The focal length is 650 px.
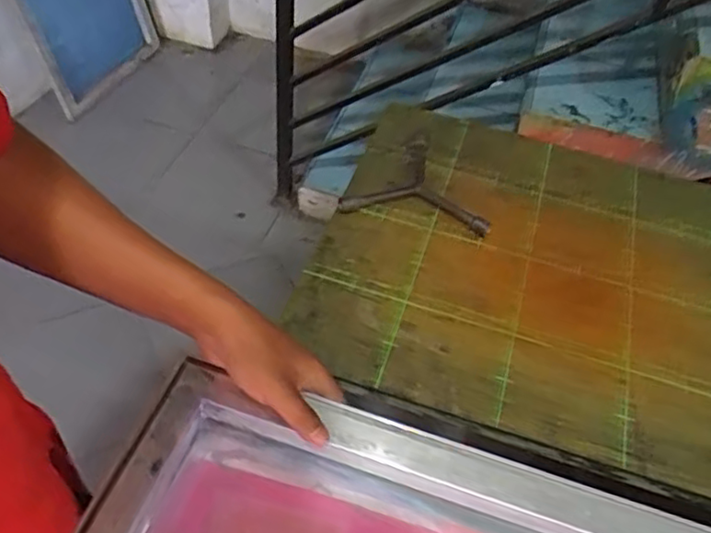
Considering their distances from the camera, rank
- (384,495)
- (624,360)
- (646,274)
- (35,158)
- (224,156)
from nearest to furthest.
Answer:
(35,158)
(384,495)
(624,360)
(646,274)
(224,156)

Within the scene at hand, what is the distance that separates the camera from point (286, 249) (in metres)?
1.88

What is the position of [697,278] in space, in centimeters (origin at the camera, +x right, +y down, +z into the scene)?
(34.4, 1.2, 65.1)

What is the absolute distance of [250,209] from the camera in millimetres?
1935

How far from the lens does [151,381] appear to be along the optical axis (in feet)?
5.09

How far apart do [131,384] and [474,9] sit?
1469mm

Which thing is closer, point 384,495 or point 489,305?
point 384,495

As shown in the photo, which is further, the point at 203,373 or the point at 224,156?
the point at 224,156

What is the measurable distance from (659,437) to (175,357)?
125.8cm

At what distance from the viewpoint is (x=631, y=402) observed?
0.55 m

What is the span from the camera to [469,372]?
1.817 ft

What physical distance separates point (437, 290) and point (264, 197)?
1362mm

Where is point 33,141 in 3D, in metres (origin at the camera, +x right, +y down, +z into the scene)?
(-0.216, -0.084, 0.434)

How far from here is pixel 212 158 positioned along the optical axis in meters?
2.00

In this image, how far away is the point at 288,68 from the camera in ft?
5.31

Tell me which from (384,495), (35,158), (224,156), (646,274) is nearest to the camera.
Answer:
(35,158)

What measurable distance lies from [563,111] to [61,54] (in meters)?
1.56

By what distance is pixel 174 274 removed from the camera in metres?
0.47

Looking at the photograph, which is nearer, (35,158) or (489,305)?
(35,158)

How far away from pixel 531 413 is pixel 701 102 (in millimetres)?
1040

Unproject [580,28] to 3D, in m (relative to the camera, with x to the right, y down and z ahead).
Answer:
(0.598, -0.634, 1.717)

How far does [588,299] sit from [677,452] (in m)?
0.16

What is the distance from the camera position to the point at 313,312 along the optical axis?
0.58 meters
